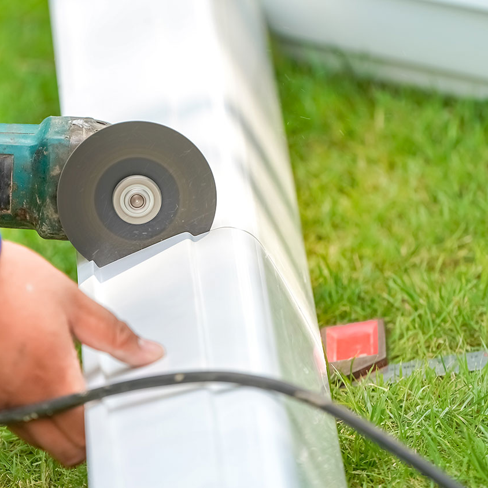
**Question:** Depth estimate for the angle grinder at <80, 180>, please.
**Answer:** Maybe 85.3 centimeters.

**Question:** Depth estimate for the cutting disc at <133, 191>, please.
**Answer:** Maybe 86.0 centimeters.

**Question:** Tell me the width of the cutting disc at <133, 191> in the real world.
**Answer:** I'd estimate 10.9 centimeters.

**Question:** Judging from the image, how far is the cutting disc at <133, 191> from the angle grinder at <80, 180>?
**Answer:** Roughly 3.8 centimeters.

